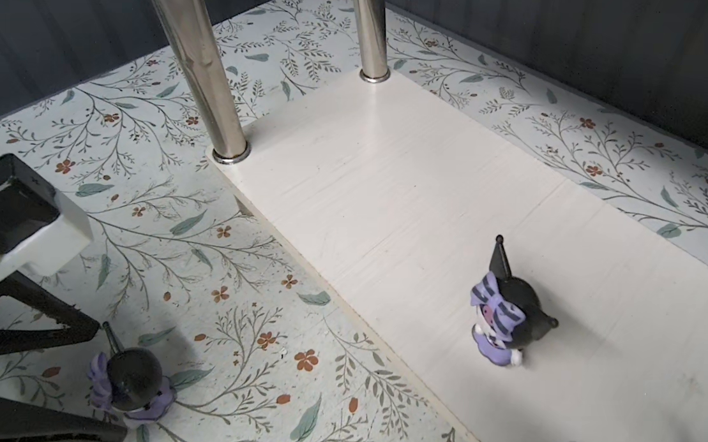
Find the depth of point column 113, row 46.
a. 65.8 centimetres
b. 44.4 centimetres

a. 65.8 centimetres

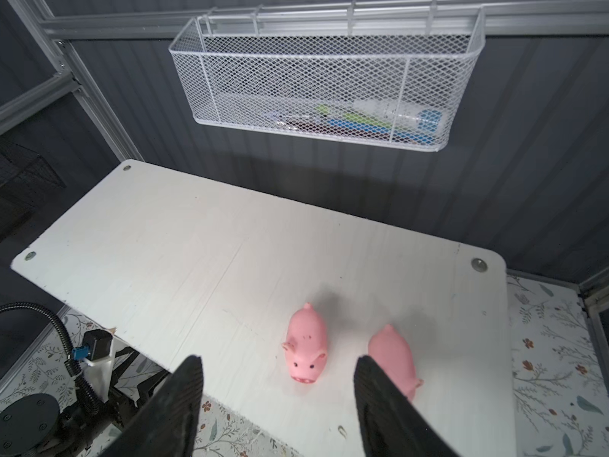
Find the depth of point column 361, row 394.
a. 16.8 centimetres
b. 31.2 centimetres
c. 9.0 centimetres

c. 9.0 centimetres

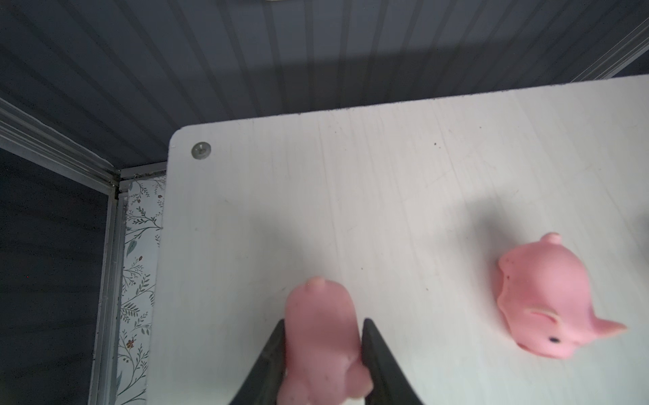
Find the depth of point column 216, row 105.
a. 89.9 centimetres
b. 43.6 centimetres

b. 43.6 centimetres

